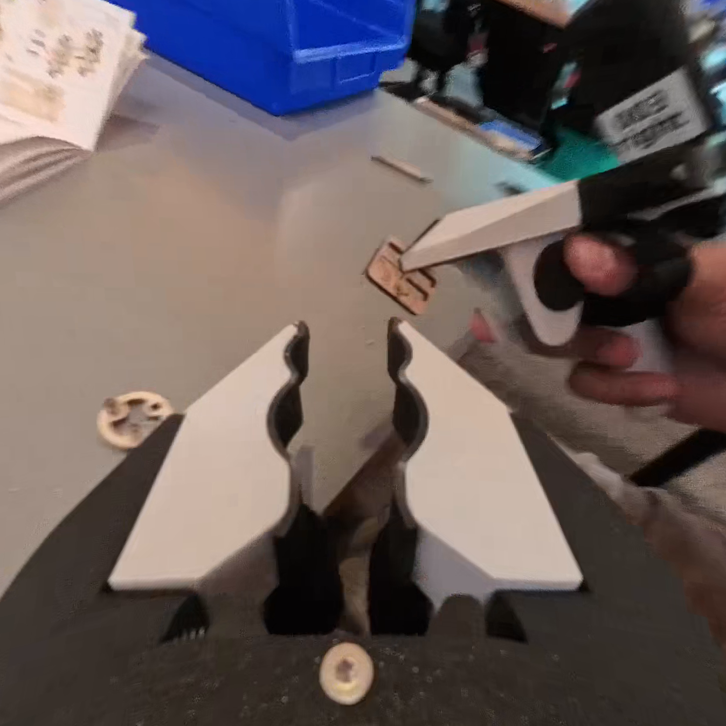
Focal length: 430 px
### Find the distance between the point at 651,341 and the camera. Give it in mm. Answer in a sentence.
The camera sees the point at 651,341 at a depth of 200 millimetres.

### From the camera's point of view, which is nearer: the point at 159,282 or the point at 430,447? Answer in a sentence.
Comparing the point at 159,282 with the point at 430,447, the nearer to the camera is the point at 430,447.

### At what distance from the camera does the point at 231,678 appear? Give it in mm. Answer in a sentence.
In this image, the depth of the point at 231,678 is roughly 48 millimetres.

